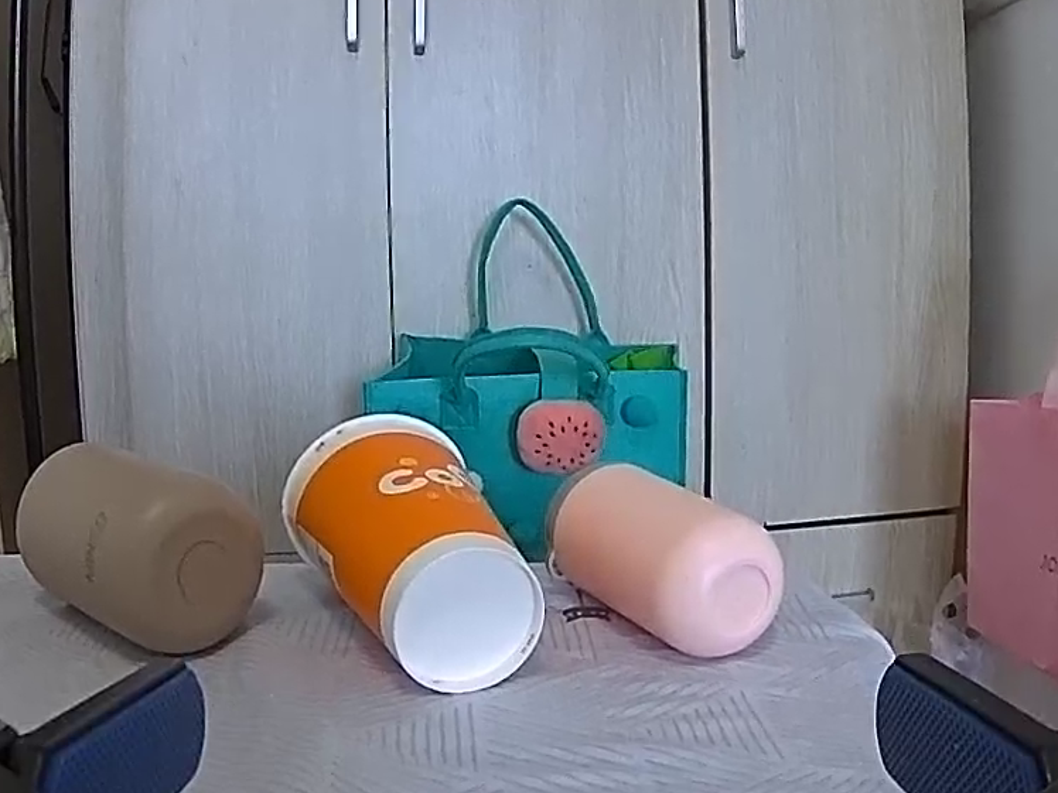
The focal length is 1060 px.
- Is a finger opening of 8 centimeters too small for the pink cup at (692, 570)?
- no
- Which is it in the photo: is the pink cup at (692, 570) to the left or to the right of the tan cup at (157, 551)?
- right
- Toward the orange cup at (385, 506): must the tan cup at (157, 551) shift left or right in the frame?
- right
